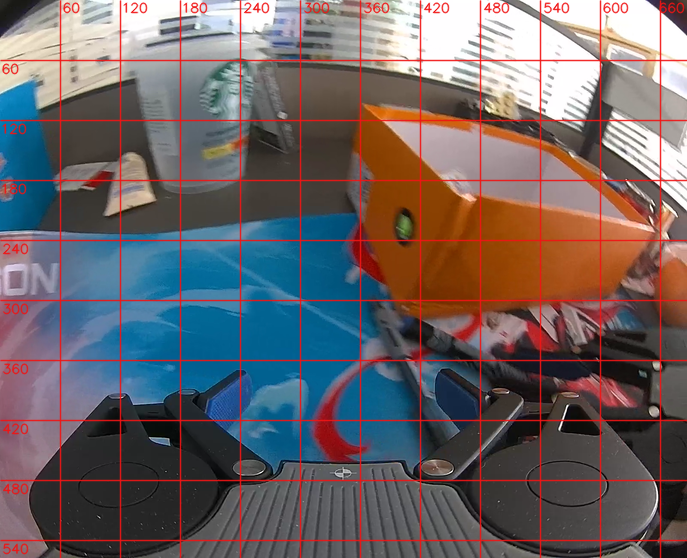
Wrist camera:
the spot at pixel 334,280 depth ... 0.246 m
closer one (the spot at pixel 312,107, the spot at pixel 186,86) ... the spot at pixel 186,86
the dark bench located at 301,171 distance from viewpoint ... 0.381 m
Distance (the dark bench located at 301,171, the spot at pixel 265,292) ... 0.217 m
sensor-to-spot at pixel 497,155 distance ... 0.341 m
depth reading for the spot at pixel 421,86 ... 0.438 m
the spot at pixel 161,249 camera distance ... 0.247 m
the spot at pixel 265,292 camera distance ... 0.229 m
